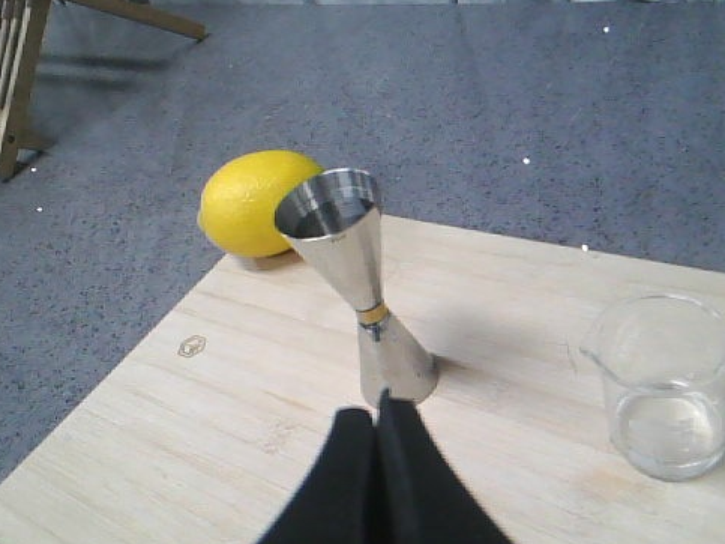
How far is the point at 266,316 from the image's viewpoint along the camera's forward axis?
1.453 ft

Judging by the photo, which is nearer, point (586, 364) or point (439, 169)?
point (586, 364)

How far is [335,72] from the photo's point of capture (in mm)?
704

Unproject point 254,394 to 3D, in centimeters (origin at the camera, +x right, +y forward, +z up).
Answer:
(-5.8, 39.9, -6.6)

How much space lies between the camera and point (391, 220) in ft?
1.560

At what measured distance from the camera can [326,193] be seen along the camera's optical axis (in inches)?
12.67

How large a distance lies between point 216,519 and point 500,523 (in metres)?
0.132

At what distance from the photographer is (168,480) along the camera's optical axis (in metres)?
0.373

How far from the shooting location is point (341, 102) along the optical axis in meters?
0.654

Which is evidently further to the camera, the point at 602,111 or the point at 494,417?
the point at 602,111

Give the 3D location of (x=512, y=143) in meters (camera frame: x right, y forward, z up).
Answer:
(0.110, 0.532, 0.094)

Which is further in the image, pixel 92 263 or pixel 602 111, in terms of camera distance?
pixel 92 263

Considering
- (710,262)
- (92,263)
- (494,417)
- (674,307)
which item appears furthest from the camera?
(92,263)

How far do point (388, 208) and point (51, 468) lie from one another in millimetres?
264

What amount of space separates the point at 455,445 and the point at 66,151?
57.2cm

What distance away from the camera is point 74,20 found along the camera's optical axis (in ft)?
3.571

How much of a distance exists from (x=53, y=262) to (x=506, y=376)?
40.4cm

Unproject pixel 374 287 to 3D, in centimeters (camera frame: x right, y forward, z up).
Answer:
(0.5, 32.5, -0.7)

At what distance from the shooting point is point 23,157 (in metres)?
0.773

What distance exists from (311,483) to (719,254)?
1.218ft

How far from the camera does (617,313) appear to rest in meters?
0.291

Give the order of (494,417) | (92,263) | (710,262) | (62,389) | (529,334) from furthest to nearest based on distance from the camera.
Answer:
(92,263) → (62,389) → (710,262) → (529,334) → (494,417)

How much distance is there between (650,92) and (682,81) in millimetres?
23
